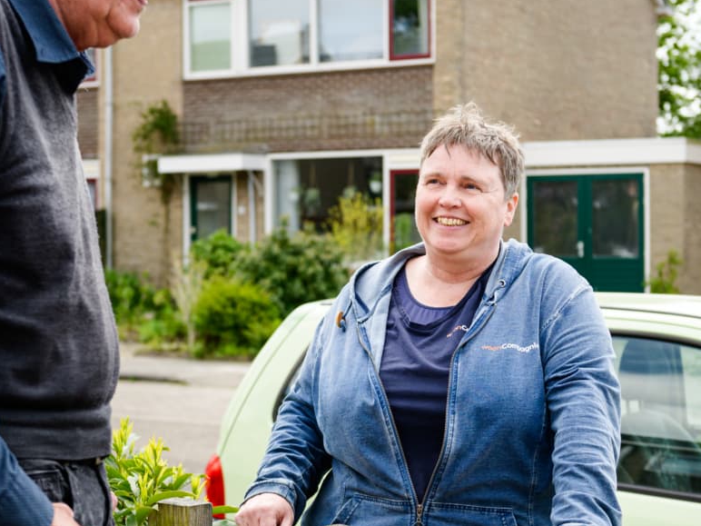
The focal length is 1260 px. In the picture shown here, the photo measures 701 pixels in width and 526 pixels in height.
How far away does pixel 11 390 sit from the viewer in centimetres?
194

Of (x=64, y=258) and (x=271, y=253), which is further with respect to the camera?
(x=271, y=253)

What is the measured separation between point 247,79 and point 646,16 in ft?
31.0

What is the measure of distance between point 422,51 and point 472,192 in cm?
1787

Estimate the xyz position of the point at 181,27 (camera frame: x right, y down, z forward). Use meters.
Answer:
(-2.96, -4.11, 22.15)

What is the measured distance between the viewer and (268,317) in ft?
55.7

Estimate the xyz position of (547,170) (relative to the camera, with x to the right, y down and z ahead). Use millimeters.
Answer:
(3204, -1509, 20594)

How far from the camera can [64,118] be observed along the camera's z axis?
2122 mm

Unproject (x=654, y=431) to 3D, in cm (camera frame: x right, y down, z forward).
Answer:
(93, 52, 388)

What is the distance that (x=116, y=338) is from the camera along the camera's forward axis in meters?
2.14

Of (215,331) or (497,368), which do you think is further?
(215,331)

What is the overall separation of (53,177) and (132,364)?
1458 cm

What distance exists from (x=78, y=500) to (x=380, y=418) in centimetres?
76

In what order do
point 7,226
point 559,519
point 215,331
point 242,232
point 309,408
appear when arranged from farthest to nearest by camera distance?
point 242,232, point 215,331, point 309,408, point 559,519, point 7,226

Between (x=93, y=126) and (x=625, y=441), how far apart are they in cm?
2039

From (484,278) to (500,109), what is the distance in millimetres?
18853

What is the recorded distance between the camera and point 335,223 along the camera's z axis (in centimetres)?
1985

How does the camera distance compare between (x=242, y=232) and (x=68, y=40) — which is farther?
(x=242, y=232)

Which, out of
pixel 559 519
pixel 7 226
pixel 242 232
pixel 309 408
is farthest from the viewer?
pixel 242 232

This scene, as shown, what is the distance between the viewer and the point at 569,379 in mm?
2492

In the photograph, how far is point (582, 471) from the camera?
7.71 ft

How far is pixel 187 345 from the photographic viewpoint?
17.6m

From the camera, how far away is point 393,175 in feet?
67.0
